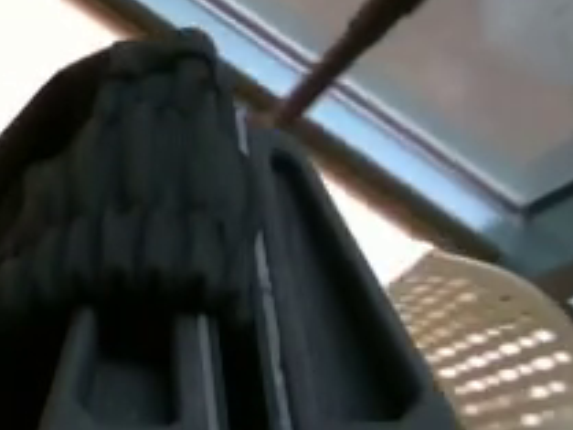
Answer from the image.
Which lies at the greater depth: the surface at (357, 160) or the surface at (459, 308)?
The surface at (357, 160).

Which lies at the greater depth: the surface at (557, 36) or the surface at (352, 179)?
The surface at (352, 179).

depth of the surface at (6, 4)
1.37 m or so.

Depth reading at the surface at (511, 56)?
It's roughly 1.33 m from the lens.

Range to the surface at (20, 4)?
That's 1.38 m.

